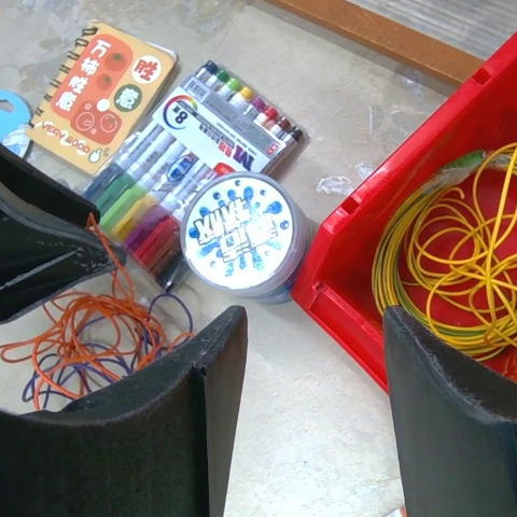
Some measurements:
The forward offset of the marker pack at (217, 131) from the gripper's fingertips along the approach axis is 19 cm.
Measured sideways from the fingers, the position of the marker pack at (217, 131) is 7 cm left.
